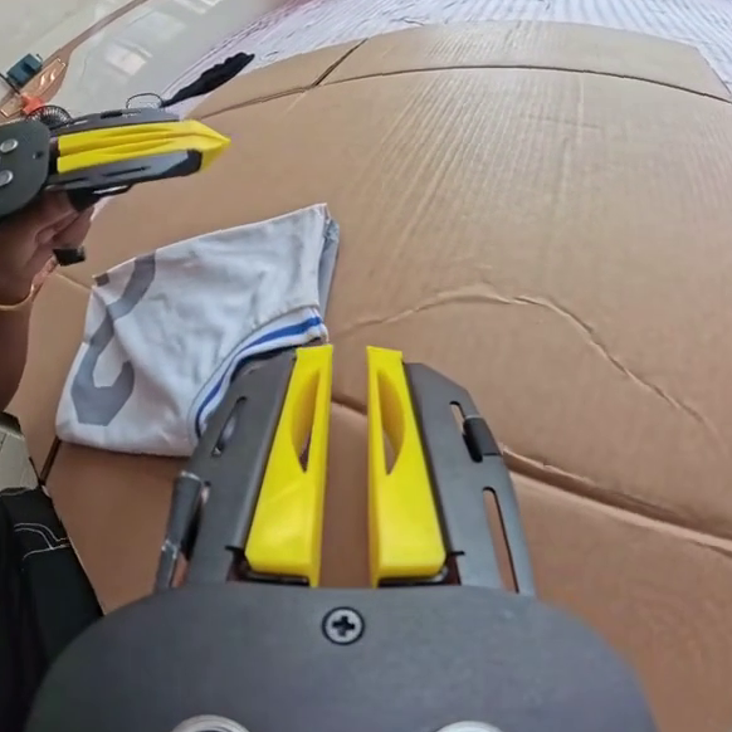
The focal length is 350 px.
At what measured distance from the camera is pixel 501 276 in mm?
302

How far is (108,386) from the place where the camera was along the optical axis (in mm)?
403

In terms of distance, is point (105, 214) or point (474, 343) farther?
point (105, 214)

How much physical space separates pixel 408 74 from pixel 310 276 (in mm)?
550

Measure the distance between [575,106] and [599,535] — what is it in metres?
0.54

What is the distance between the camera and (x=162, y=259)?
1.435ft

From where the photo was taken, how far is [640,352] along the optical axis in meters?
0.23

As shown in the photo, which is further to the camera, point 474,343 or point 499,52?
point 499,52

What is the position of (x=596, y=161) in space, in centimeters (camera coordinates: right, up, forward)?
(27.5, 23.4, 32.3)

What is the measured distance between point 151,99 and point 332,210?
6.147 ft

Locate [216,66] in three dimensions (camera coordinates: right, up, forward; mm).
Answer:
(-740, 1534, 1303)

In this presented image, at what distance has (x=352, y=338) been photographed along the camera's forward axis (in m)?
0.32

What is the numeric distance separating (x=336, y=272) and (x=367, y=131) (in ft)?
0.99

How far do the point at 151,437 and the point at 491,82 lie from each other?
0.72 m

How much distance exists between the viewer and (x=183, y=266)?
0.42m

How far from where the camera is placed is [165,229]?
58.2cm

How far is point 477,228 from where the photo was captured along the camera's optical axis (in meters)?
0.33

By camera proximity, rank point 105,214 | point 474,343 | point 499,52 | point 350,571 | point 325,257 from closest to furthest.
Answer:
1. point 350,571
2. point 474,343
3. point 325,257
4. point 499,52
5. point 105,214

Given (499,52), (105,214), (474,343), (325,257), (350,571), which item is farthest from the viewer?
(105,214)

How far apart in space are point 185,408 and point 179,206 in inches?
19.77

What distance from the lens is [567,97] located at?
0.39 meters

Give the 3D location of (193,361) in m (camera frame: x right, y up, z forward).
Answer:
(-0.184, 0.004, 0.349)

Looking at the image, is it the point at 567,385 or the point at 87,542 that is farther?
the point at 87,542
